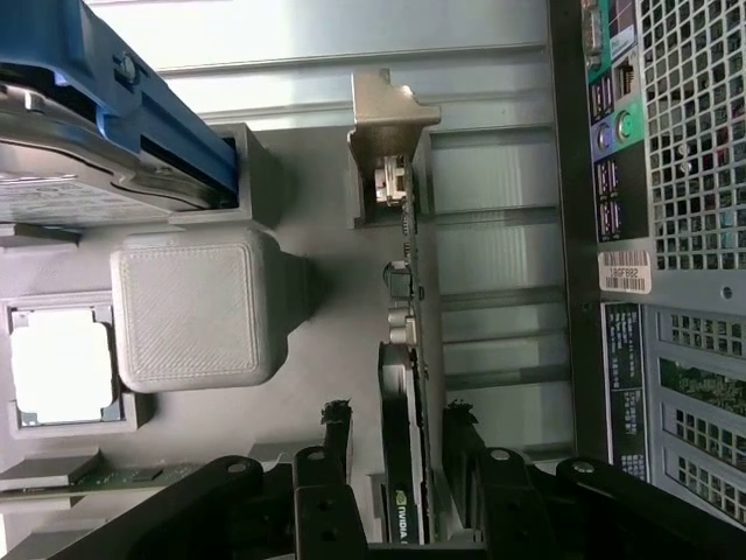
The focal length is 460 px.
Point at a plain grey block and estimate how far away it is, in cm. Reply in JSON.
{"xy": [192, 308], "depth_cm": 7.9}
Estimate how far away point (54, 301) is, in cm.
20.4
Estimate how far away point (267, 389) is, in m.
0.220
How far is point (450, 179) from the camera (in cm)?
22.4
